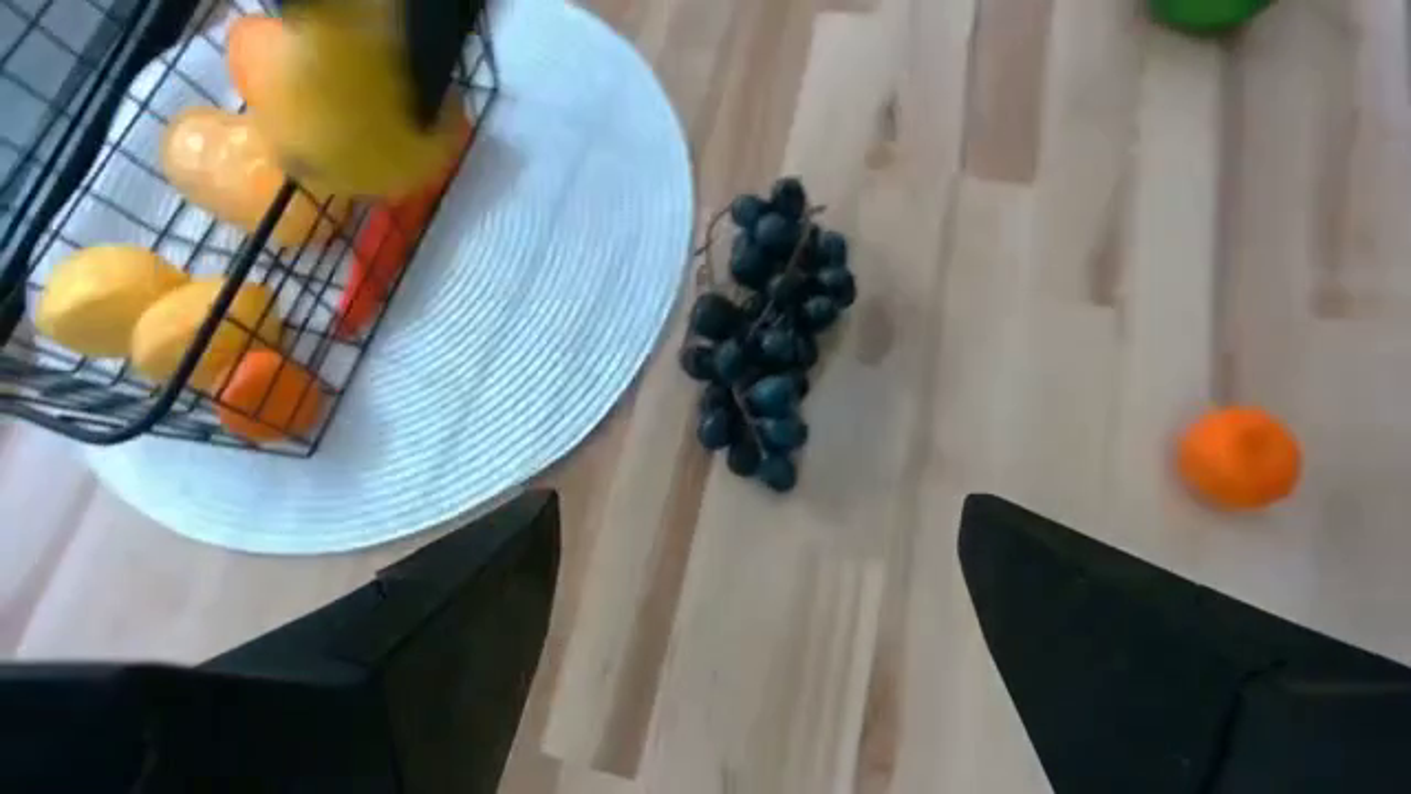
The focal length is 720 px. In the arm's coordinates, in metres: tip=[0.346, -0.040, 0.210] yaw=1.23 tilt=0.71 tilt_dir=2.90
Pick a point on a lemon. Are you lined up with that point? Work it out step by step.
Lemon: pixel (111, 279)
Spot straight below the gripper: (782, 622)
Gap right in the image: about -0.330 m
Gap up in the image: about 0.166 m
Image right, in the arm's axes = (cos(yaw), sin(yaw)) = (cos(1.23), sin(1.23)) = (0.334, 0.942)
Image up, in the arm's axes = (-sin(yaw), cos(yaw)) = (-0.942, 0.334)
Move = gap right * image right + gap up * image up = -0.330 * (0.334, 0.942) + 0.166 * (-0.942, 0.334) = (-0.267, -0.255) m
Goal = tip + move = (0.346, -0.040) + (-0.267, -0.255) = (0.079, -0.295) m
Length of the move = sqrt((-0.267)^2 + (-0.255)^2) = 0.369 m
Lined up (within 0.02 m)? 0.369 >= 0.02, so no
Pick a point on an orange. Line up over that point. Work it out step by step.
Orange: pixel (1237, 453)
Spot straight below the gripper: (782, 622)
Gap right in the image: about 0.192 m
Gap up in the image: about 0.063 m
Image right, in the arm's axes = (cos(yaw), sin(yaw)) = (cos(1.23), sin(1.23)) = (0.334, 0.942)
Image up, in the arm's axes = (-sin(yaw), cos(yaw)) = (-0.942, 0.334)
Move = gap right * image right + gap up * image up = 0.192 * (0.334, 0.942) + 0.063 * (-0.942, 0.334) = (0.005, 0.202) m
Goal = tip + move = (0.346, -0.040) + (0.005, 0.202) = (0.351, 0.162) m
Length of the move = sqrt(0.005^2 + 0.202^2) = 0.202 m
Lined up before the move (within 0.02 m)? 0.202 >= 0.02, so no
